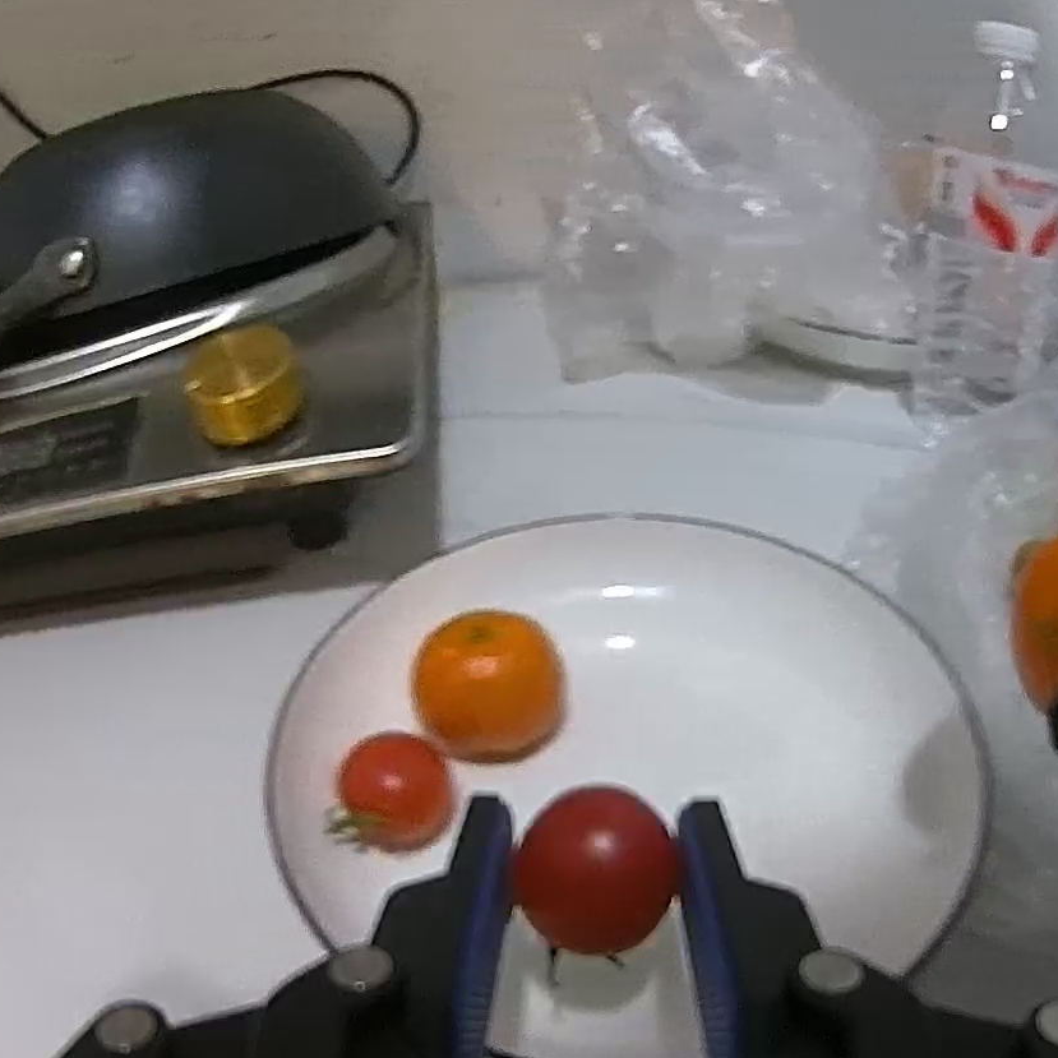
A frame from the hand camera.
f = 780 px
| required jaw opening for the small tomato near [394, 789] (millimeters) | 28 |
| the red tomato near [596, 885] to the upturned black wok near [175, 189] straight line (millimeters) | 374 |
| nearer the camera, the white plate near [724, 623] or the red tomato near [596, 885] | red tomato |
| the induction cooker near [188, 444] depth (millimeters) | 231 |
